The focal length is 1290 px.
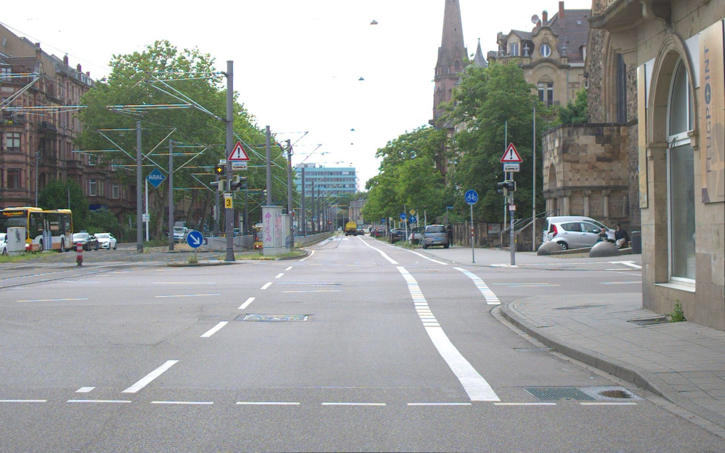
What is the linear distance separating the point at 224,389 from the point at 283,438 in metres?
2.82

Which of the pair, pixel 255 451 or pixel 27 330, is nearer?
pixel 255 451

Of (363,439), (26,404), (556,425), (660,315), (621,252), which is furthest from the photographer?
(621,252)

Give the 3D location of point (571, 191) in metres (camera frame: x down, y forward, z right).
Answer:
(-1.67, 71.92, 11.73)

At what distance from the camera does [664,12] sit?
18191mm

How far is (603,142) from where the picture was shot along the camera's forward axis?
70.4 meters

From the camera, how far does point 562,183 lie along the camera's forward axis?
2975 inches

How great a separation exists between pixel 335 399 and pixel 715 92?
26.0ft

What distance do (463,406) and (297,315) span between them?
11.2 m

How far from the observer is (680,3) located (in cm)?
1822

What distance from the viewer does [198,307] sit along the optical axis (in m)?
23.4

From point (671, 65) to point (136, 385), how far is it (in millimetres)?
10371

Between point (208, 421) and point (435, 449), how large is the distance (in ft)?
6.60

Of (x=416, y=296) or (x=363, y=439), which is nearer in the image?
(x=363, y=439)

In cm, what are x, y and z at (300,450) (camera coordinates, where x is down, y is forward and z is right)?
(149, 851, -39)

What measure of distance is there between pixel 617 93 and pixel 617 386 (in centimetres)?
6691

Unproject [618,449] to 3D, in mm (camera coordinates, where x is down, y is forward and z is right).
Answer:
(1506, 8641, 1724)

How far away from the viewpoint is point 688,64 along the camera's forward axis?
18.8m

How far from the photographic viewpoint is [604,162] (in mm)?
70324

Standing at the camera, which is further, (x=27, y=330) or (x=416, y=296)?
(x=416, y=296)

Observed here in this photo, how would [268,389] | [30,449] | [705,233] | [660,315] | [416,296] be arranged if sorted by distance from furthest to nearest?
[416,296], [660,315], [705,233], [268,389], [30,449]

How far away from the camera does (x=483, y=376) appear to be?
1311cm

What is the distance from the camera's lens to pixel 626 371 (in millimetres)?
13008
